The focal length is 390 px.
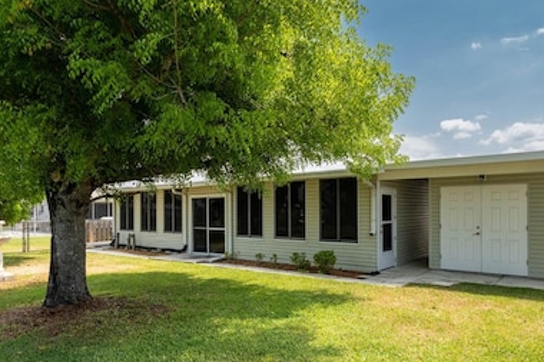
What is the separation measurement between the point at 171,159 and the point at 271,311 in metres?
2.83

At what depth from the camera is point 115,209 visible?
56.5 ft

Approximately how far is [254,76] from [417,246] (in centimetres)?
933

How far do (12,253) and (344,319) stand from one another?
1453cm

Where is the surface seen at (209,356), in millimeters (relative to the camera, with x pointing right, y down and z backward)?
(-672, 1960, -4256)

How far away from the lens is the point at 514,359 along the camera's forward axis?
12.3ft

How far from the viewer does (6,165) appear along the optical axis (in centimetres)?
506

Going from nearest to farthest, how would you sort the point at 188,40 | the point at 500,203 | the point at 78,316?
the point at 188,40, the point at 78,316, the point at 500,203

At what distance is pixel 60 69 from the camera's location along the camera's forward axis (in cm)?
488

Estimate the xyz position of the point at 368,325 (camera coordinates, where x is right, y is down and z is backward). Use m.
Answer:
(1.36, 2.03, -5.18)

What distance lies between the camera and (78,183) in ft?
20.7

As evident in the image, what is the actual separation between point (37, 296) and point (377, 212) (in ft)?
24.4

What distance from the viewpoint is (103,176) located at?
646 centimetres

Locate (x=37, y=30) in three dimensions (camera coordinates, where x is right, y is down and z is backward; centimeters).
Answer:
(-224, -143, -426)

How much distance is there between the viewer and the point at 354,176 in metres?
10.1

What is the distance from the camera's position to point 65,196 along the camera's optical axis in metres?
6.35

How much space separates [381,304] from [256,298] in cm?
227

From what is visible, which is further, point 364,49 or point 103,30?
point 364,49

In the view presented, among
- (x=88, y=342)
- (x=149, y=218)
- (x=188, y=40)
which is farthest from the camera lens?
(x=149, y=218)

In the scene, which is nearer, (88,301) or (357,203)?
(88,301)

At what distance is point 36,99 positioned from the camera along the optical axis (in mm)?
4952

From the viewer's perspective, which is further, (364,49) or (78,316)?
(364,49)

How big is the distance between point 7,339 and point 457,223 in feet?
30.0
